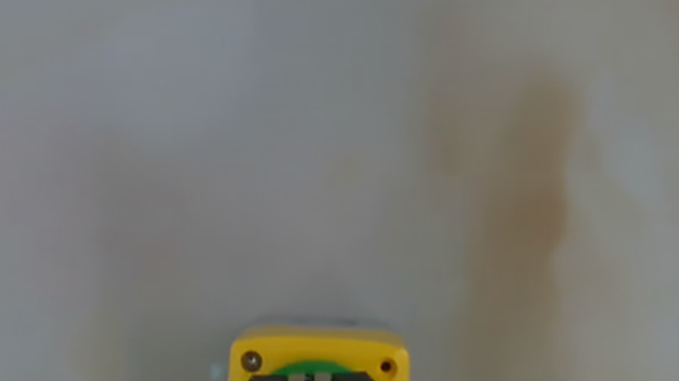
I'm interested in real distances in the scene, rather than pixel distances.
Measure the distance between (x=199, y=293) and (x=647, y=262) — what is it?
20.4 cm

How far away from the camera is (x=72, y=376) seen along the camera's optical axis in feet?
1.148

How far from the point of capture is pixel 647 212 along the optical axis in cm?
35.7

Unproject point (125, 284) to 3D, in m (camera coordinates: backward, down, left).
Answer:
(-0.352, 0.043, 0.098)

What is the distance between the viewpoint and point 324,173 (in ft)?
1.166

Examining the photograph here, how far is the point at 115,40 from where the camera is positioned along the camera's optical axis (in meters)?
0.356

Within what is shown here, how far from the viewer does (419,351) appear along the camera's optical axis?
0.354 m

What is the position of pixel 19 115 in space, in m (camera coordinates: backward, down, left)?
(-0.354, -0.035, 0.148)

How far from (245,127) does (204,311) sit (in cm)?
8.7

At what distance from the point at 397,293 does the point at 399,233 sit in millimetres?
27

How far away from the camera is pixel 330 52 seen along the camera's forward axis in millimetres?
357

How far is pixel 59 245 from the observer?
0.352 meters

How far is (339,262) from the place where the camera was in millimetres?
354

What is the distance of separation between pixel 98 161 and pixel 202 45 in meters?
0.072

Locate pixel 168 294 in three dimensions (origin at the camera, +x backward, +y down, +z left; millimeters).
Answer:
(-352, 48, 78)

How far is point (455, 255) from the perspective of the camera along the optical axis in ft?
1.165

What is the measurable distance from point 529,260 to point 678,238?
68 millimetres

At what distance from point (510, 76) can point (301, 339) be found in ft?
0.515
